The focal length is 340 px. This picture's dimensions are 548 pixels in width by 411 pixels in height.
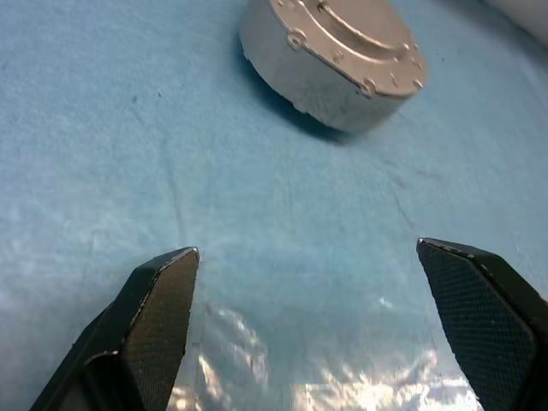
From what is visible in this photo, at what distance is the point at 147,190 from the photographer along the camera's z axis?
0.12 meters

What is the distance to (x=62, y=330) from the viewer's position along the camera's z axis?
0.10 metres

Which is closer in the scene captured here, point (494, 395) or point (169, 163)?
point (494, 395)

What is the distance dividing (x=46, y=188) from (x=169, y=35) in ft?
0.30

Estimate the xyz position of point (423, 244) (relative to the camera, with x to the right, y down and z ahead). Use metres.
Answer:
(0.046, 0.011, 0.104)

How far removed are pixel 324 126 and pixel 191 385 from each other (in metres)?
0.14

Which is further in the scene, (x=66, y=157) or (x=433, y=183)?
(x=433, y=183)

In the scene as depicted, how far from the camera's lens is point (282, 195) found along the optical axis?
0.494 feet

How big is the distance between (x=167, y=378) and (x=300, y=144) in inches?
4.85

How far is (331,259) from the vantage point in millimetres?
148

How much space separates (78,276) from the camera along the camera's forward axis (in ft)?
0.34

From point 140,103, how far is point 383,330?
0.14 m

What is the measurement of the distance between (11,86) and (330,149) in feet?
0.45

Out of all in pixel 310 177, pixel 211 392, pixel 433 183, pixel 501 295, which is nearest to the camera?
pixel 501 295

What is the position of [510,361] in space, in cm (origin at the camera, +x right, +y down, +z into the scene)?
(4.6, 3.0, 6.5)

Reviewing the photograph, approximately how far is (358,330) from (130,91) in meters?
0.14

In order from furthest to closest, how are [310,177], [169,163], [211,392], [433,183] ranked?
[433,183] → [310,177] → [169,163] → [211,392]

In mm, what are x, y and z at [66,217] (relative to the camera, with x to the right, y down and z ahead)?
(-69, 3, 109)

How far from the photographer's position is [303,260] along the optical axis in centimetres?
14.1

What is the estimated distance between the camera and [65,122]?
0.388 ft

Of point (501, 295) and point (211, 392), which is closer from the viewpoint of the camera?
point (501, 295)

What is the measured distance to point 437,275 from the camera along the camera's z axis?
3.72 inches

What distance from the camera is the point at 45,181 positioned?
10.9 centimetres
